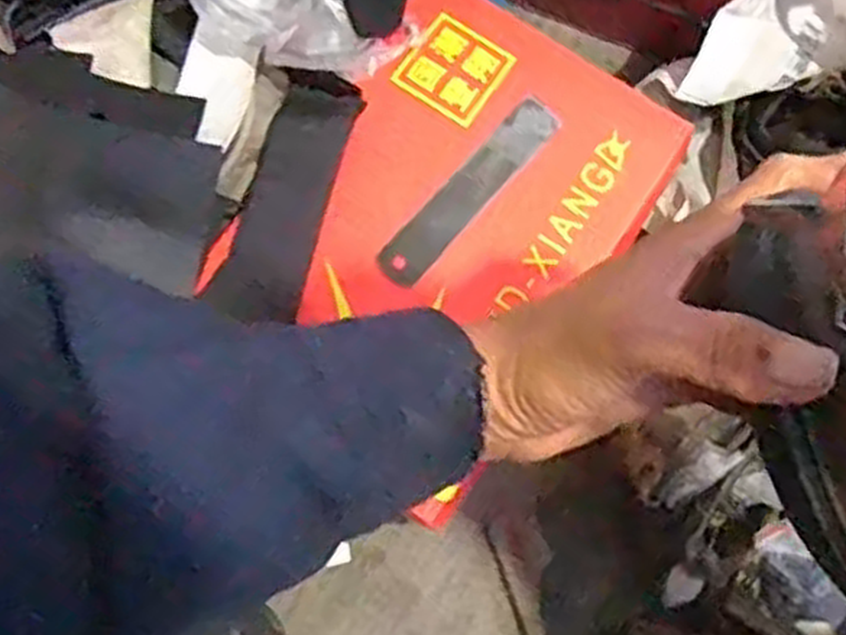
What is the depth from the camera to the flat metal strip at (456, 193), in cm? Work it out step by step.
Edge pixels: (546, 108), (388, 279)
Real size parallel to the image plane ≈ 15.7 cm
Apparent size = sqrt((546 - 388)^2 + (279 - 108)^2) = 233 px
Focal length ≈ 980 px
Depth = focal length * real size / apparent size = 980 * 15.7 / 233 = 66.0 cm
